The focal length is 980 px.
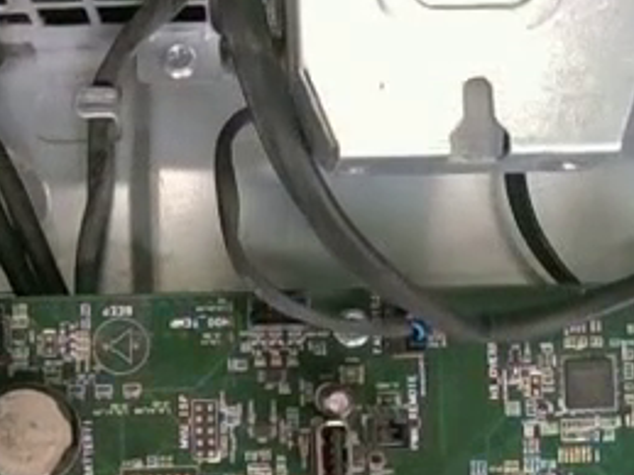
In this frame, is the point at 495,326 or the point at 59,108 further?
the point at 59,108

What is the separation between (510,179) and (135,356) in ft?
0.305

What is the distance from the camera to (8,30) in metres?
0.224

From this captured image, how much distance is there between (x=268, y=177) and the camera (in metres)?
0.232

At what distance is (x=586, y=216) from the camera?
0.236 m

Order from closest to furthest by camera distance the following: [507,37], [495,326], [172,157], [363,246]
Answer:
[507,37], [363,246], [495,326], [172,157]

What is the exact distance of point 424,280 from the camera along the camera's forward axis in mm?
232

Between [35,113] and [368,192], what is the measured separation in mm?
82

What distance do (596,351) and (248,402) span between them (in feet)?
0.254

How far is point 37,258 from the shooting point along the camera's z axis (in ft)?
0.722

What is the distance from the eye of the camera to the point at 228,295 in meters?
0.213

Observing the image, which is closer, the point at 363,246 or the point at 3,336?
the point at 363,246

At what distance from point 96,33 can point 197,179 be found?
4.1 cm

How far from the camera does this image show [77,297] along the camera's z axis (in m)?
0.210

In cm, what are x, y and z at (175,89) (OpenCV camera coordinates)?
(-3.4, -3.5, 23.4)

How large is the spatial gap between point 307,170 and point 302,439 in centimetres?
7.9

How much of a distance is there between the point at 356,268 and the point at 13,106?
0.362 feet

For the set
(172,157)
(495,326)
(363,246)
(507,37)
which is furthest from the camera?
(172,157)

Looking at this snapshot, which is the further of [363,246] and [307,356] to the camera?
[307,356]

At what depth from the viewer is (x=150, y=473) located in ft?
0.672

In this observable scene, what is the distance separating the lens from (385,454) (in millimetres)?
210

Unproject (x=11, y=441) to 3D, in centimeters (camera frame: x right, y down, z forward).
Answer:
(-6.5, 4.3, 19.8)

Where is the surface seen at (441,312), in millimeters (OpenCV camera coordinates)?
(23, 14, 187)
